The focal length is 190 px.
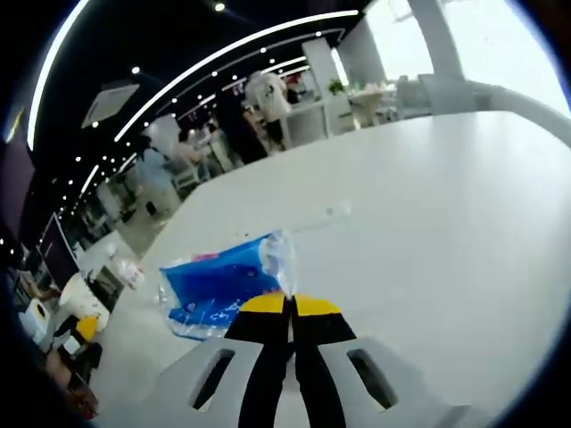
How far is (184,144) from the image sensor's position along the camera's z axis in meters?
2.476

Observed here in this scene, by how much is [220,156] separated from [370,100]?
296.2 centimetres

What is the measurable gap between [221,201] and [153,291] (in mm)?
406

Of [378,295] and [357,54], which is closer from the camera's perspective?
[378,295]

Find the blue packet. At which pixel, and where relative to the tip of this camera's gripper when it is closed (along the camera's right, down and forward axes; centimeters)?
(223, 286), offset (-6.0, 0.1, -0.2)

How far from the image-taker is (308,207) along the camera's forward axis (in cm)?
43.7

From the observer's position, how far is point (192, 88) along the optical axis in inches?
156.42

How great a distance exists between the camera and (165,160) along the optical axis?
2.291 meters

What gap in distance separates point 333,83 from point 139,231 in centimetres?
513.2

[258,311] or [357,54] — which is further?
[357,54]

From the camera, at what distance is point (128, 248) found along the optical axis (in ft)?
4.820

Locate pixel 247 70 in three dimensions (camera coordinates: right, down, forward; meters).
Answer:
(-1.206, -4.039, 4.298)

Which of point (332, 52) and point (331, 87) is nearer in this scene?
point (331, 87)

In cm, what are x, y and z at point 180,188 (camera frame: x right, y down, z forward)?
(-173.7, -34.5, 266.3)

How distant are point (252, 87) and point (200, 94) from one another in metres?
3.313

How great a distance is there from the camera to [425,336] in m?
0.136

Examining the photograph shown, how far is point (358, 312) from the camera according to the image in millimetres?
203

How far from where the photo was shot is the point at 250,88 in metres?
2.144
